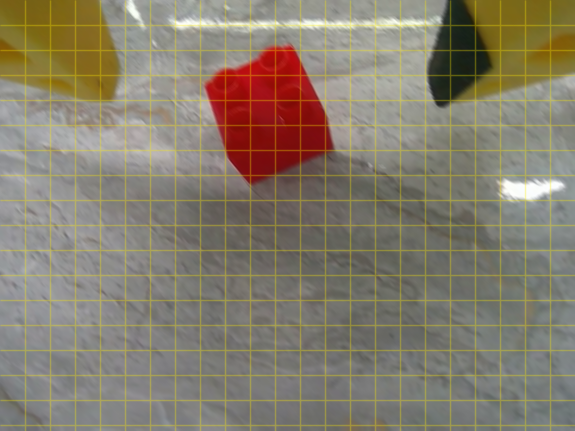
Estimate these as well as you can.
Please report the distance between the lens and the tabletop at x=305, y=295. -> The depth is 10.6 centimeters.
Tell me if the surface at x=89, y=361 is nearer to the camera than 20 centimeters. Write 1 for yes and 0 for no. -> 1
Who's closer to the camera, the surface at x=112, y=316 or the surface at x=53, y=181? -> The surface at x=112, y=316 is closer.
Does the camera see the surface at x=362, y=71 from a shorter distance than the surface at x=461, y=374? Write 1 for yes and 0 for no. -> 0
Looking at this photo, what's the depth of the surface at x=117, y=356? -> It's roughly 11.4 centimeters from the lens.
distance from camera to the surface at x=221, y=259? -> Depth: 11.6 centimeters.
